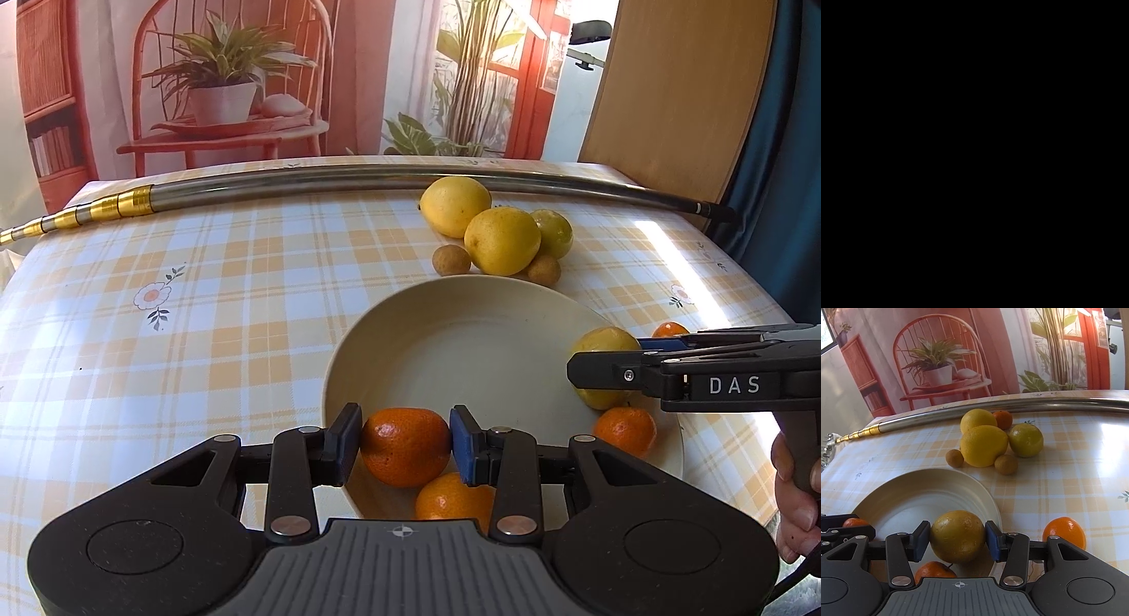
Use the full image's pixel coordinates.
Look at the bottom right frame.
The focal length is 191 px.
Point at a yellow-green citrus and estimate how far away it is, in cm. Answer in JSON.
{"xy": [957, 536], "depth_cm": 11.9}
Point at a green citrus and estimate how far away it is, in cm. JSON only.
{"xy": [1026, 440], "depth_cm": 23.9}
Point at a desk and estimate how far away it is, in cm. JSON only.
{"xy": [1080, 468], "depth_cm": 21.2}
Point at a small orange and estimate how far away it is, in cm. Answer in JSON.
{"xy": [1002, 419], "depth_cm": 31.3}
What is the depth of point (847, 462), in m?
0.45
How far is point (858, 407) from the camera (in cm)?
119.6
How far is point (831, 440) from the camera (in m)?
0.63
